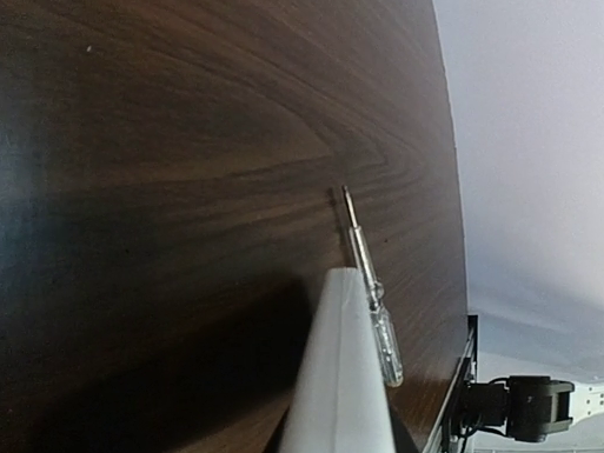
<question>Which is the more faraway one, the surface at (419, 112) or the surface at (143, 164)?</question>
<answer>the surface at (419, 112)</answer>
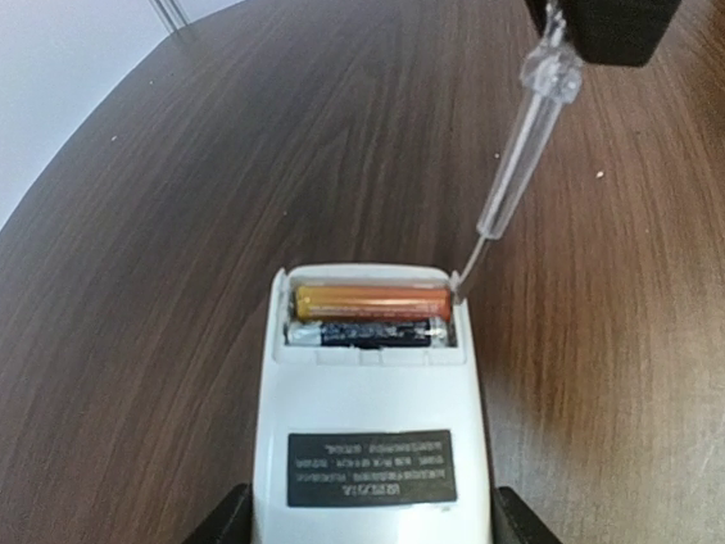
<question>Which is the more faraway one, the surface at (486, 511) or the surface at (152, 180)?</question>
<answer>the surface at (152, 180)</answer>
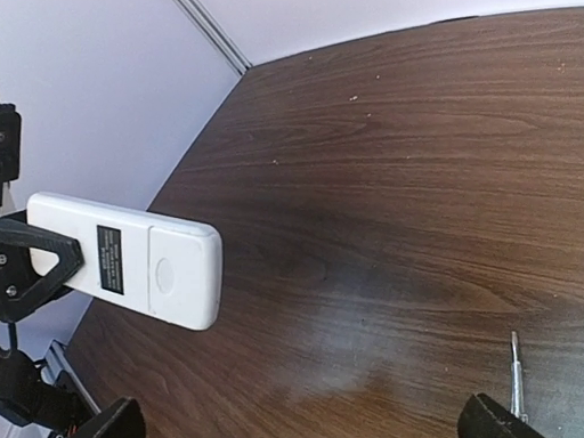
<question>Which is the more faraway one, the surface at (492, 225) or the surface at (342, 90)?</question>
<answer>the surface at (342, 90)</answer>
